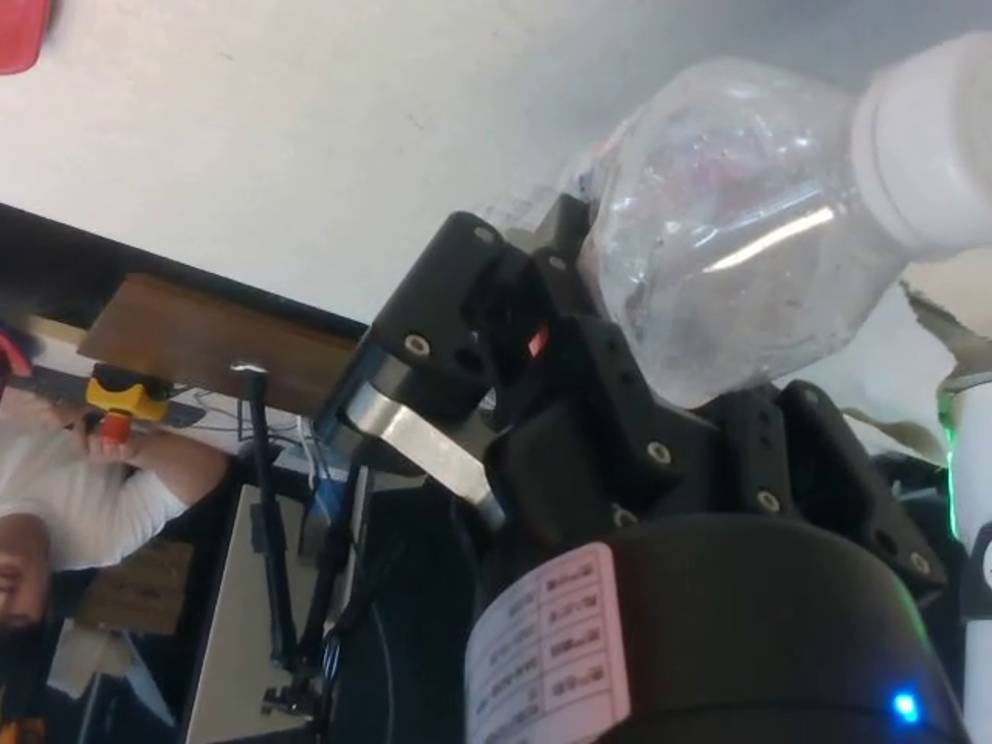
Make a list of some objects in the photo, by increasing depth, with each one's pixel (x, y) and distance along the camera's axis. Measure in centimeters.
brown wooden board: [151, 326], 99.2 cm
black tripod stand: [310, 657], 107.9 cm
red plastic object: [19, 363], 121.1 cm
red plastic object: [115, 427], 130.6 cm
brown wooden board: [144, 592], 331.1 cm

